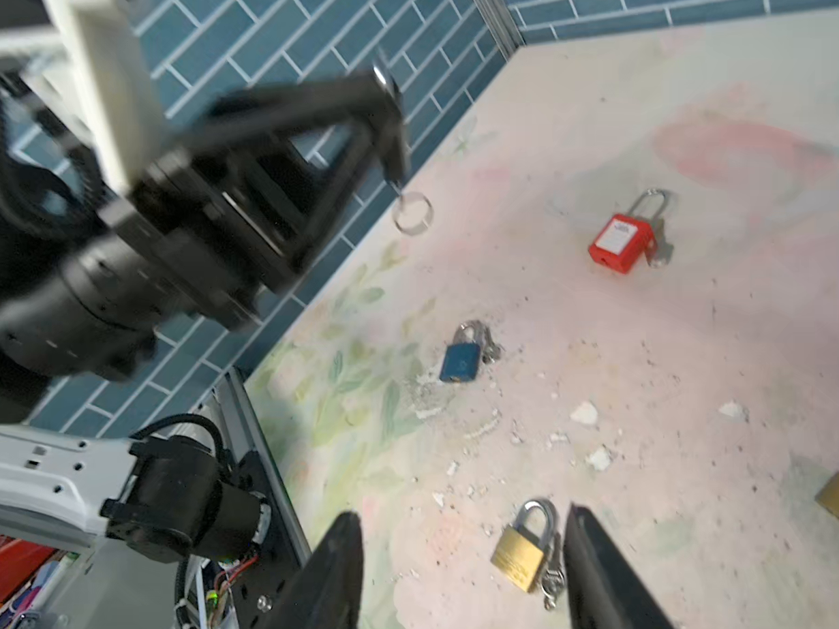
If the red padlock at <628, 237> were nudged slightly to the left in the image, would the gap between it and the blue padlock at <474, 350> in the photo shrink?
yes
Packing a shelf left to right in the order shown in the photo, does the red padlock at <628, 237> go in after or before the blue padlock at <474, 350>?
after
